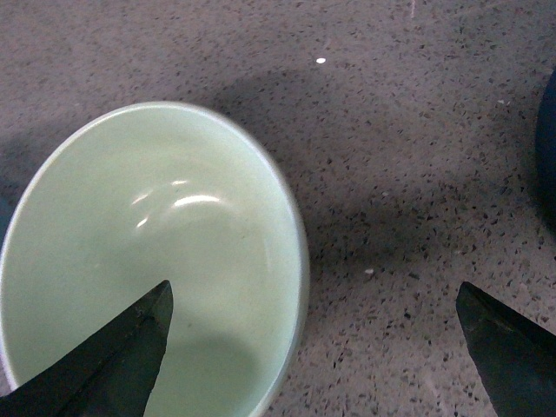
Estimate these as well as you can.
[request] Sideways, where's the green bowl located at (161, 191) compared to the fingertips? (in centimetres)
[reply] left 6.6
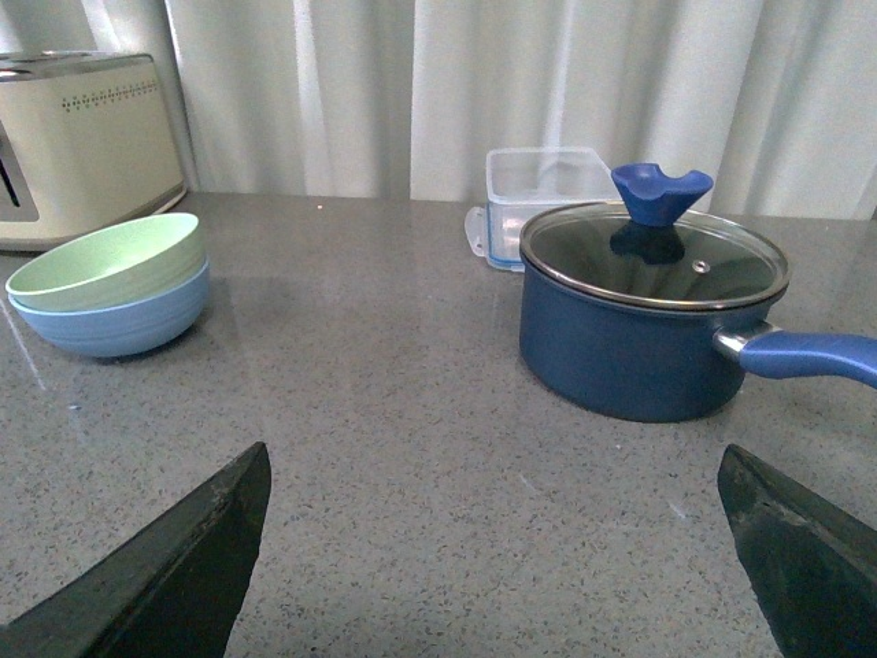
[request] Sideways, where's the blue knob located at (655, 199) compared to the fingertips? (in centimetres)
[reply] right 12.1
